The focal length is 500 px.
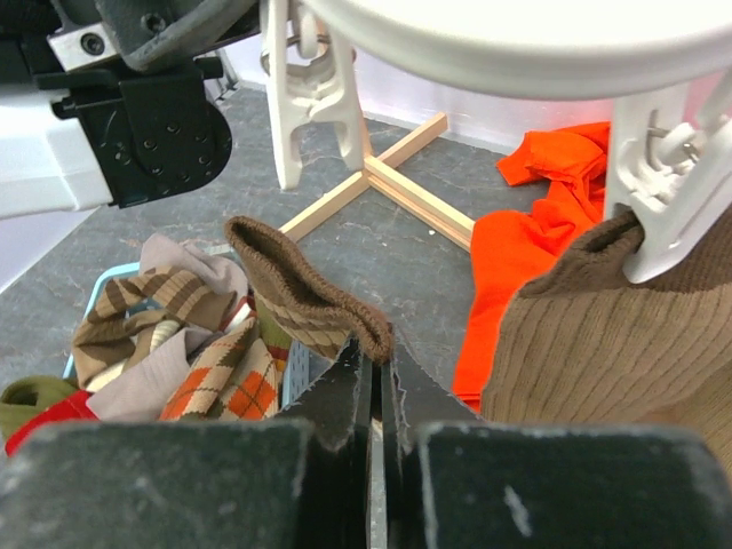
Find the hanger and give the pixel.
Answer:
(588, 46)

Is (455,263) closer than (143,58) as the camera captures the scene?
No

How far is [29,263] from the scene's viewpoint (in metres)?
0.687

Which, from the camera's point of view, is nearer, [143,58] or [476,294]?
[143,58]

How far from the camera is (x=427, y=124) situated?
2.110 feet

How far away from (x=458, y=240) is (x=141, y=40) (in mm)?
428

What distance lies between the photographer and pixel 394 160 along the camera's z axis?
62.9 cm

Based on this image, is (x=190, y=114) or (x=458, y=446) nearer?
(x=458, y=446)

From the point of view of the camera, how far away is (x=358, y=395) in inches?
3.54

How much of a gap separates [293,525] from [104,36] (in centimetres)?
15.7

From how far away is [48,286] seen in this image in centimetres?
64.8

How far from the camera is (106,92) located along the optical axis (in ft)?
0.734

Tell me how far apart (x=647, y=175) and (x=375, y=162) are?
1.656 feet

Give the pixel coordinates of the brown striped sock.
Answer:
(296, 286)

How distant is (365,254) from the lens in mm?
563

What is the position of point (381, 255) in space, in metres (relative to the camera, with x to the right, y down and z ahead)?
(0.018, -0.021, 0.556)

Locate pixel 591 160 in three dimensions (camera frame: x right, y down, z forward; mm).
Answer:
(234, -118, 502)

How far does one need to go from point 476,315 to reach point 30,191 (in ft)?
1.172

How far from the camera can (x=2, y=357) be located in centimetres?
59.0
